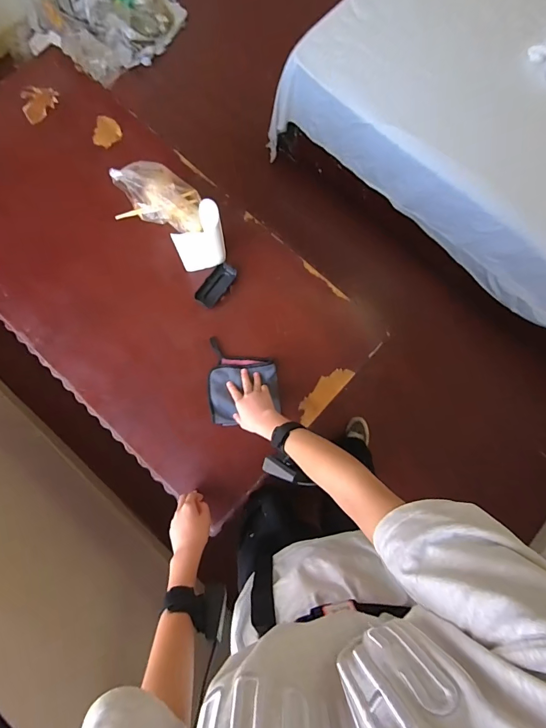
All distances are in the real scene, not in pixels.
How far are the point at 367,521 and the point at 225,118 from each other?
1943 mm

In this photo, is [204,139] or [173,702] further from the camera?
[204,139]

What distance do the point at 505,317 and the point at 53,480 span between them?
1.823m

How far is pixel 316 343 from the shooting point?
852 millimetres

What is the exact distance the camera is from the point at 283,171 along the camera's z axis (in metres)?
1.726

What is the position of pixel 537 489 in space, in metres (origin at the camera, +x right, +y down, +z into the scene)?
(1.189, 0.563, 1.619)

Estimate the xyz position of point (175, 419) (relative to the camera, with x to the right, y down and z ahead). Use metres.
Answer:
(-0.209, 0.119, 0.771)

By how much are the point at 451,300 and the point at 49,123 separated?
1519 mm

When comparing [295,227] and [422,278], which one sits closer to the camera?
[422,278]

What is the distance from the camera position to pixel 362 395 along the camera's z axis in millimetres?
1865

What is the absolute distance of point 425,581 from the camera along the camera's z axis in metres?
0.278

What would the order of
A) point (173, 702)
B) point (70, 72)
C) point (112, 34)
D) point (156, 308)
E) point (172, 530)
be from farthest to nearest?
point (112, 34) > point (70, 72) > point (156, 308) > point (172, 530) > point (173, 702)

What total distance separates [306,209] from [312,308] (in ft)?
3.595

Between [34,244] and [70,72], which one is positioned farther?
[70,72]

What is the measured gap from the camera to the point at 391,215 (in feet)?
5.032

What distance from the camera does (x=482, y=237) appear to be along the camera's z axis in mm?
1367

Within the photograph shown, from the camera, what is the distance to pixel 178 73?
185.0 centimetres

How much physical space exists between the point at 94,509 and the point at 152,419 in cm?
63.6

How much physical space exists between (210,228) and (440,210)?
1074 millimetres

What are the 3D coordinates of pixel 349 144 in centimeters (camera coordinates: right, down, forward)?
(30.5, -87.6, 143.2)

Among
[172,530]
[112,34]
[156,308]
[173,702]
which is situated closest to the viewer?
[173,702]

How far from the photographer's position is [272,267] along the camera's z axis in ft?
2.751

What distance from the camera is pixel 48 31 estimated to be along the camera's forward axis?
1748mm
